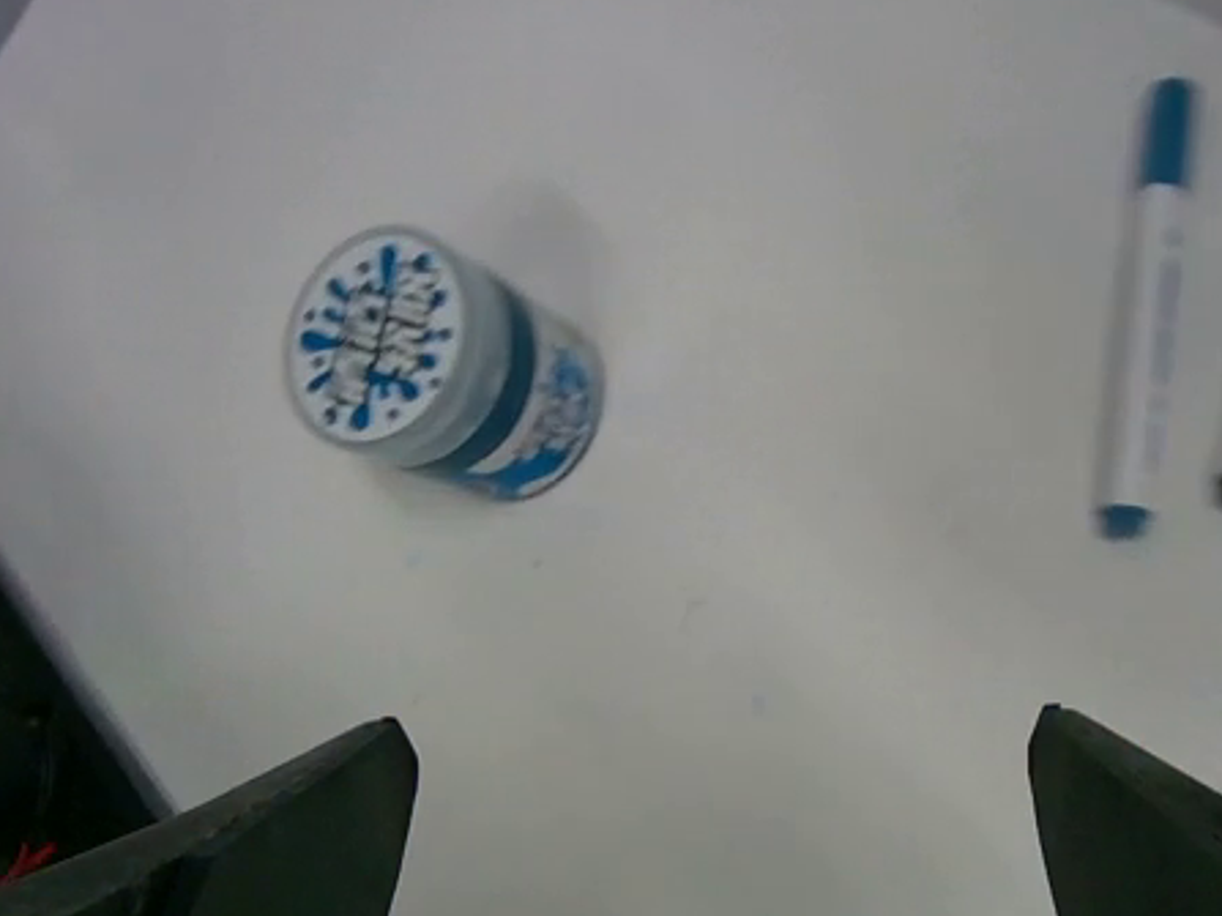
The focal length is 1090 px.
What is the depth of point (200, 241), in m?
0.42
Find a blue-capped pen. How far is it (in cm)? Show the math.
Pixel: (1144, 304)
Edge pixels: (1119, 540), (1175, 78)
Size in pixels = sqrt((1175 - 1119)^2 + (540 - 78)^2) = 465 px
Actual size: about 12.4 cm
Distance from the camera = focal length * actual size / size in pixels = 1090 * 12.4 / 465 = 29.1 cm
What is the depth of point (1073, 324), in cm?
29.3
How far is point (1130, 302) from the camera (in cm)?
28.8
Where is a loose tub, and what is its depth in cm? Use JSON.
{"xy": [438, 359], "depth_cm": 28.1}
